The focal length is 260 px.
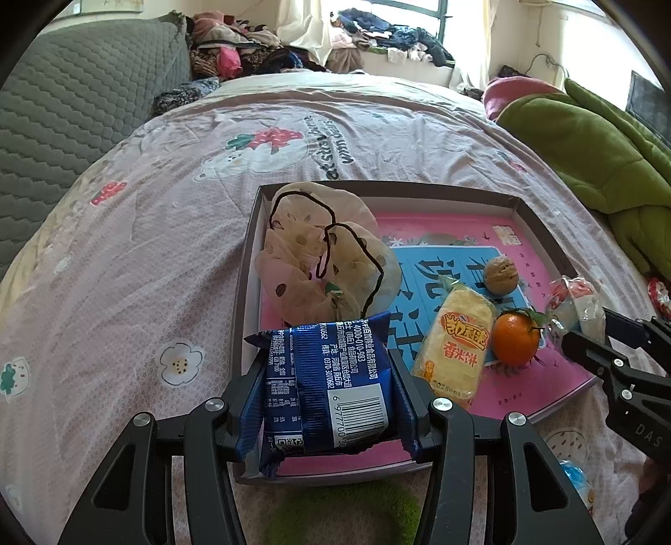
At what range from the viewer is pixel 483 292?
0.188 meters

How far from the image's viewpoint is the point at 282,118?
0.399 m

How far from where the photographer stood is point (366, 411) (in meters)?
0.088

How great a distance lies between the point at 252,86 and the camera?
2.502 feet

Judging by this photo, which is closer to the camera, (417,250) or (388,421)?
(388,421)

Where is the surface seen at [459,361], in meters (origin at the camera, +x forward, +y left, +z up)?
(0.127, -0.071, -0.041)

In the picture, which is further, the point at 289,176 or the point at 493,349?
the point at 289,176

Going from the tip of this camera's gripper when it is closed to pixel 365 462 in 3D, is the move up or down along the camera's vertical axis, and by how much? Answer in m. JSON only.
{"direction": "down", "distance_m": 0.060}

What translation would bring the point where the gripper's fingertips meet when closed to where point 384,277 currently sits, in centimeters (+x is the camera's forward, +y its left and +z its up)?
(2.2, -3.2, 4.0)

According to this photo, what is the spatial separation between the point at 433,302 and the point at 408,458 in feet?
0.362

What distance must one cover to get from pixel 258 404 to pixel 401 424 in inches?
2.04

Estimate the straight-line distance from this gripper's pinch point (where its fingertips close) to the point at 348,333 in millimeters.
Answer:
32

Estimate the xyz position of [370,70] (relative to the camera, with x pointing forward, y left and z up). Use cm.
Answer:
(178.0, -35.9, 203.2)

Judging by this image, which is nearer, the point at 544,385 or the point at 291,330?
the point at 291,330

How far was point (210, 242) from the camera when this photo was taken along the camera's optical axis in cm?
20.8

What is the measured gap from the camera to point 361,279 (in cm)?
15.3

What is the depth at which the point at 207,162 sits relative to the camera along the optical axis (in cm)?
29.5

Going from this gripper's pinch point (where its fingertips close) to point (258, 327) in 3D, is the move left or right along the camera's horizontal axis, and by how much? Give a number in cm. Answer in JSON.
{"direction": "left", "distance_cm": 4.6}

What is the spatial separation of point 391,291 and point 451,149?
35.1 centimetres

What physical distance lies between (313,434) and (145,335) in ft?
0.474

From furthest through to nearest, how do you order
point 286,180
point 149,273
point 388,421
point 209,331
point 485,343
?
1. point 286,180
2. point 149,273
3. point 209,331
4. point 485,343
5. point 388,421

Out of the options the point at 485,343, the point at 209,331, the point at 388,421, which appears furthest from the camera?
the point at 209,331

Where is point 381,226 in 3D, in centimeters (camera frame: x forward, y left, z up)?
(23.0, -4.5, 5.6)

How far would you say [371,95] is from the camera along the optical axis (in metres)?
0.516

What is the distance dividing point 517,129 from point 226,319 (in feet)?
2.478

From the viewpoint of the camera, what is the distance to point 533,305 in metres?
0.182

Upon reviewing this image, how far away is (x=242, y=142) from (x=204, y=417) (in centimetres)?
38.1
